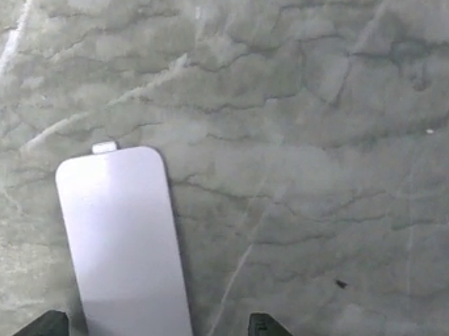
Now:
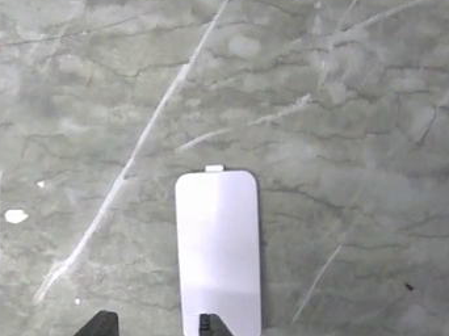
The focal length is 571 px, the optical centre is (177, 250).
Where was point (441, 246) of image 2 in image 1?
[374, 229]
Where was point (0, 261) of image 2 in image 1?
out of view
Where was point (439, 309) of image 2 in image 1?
[378, 304]
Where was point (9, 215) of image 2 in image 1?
out of view
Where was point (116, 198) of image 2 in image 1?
out of view
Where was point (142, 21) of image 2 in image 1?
out of view
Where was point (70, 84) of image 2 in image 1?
out of view
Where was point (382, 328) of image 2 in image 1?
out of view
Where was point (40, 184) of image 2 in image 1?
out of view
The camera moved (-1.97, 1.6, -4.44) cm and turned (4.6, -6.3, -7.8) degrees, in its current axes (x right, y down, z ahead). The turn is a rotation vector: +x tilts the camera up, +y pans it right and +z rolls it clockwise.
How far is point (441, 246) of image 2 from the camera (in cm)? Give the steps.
In image 1: (374, 229)
Lens distortion: small
With the camera's turn undone = (374, 229) rotated by (-4.6, 6.3, 7.8) degrees = (446, 308)
Shift in y = 308 - 246 = 62 px
Pixels from centre = 308 - 250 = 58 px
Depth = (focal length * move down - pixels from centre * move ahead) / shift = (571 * 1.6 - 58 * (-4.44)) / 62 = (913.6 - (-257.52)) / 62 = 1171.12 / 62 = 18.9 cm
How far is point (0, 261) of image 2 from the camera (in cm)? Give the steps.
In image 1: out of view, so can't triangulate
Estimated depth ≈ 21.1 cm
